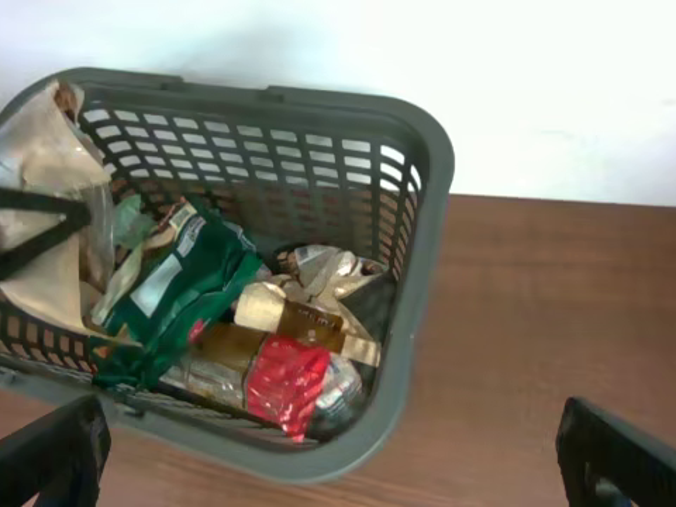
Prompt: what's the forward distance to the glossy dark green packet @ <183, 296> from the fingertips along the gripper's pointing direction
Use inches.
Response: Still 12.1 inches.

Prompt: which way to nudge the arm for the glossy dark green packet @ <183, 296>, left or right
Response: left

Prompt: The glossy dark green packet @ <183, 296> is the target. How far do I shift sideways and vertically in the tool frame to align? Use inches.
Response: Shift 5.7 inches to the left and 5.9 inches down.

